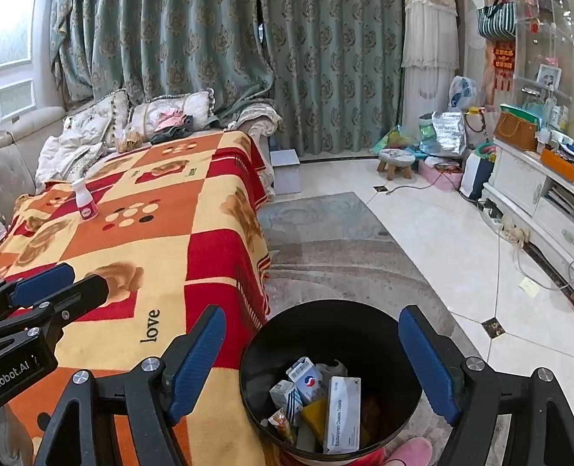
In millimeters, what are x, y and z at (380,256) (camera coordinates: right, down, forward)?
(400, 99, 1096)

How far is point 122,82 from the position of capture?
159.1 centimetres

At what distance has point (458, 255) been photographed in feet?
3.457

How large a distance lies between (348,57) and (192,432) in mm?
2356

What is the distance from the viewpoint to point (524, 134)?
0.927 meters

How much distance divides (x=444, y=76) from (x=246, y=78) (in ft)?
5.118

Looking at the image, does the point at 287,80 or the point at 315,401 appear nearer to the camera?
the point at 315,401

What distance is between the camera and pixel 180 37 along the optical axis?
1458 mm

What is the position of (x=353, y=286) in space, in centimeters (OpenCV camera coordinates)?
(24.9, 20.0, 97.4)

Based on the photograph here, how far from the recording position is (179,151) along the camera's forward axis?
0.931 meters

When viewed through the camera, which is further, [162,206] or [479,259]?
[479,259]

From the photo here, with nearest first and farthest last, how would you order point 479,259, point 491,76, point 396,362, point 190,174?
1. point 396,362
2. point 190,174
3. point 479,259
4. point 491,76

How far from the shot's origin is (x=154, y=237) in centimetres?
46.2

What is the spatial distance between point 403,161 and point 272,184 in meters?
0.898

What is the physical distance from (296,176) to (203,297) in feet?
4.386

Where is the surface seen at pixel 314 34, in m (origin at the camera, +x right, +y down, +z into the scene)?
(0.181, -1.546, 1.663)

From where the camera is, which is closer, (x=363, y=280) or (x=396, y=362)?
(x=396, y=362)

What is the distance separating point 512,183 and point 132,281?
1711 mm

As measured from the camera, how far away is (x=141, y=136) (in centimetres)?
147.2

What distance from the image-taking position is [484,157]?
1317 mm

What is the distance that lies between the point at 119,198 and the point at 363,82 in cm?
206.4

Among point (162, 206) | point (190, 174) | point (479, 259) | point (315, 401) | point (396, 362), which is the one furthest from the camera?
point (479, 259)

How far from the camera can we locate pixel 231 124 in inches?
60.34
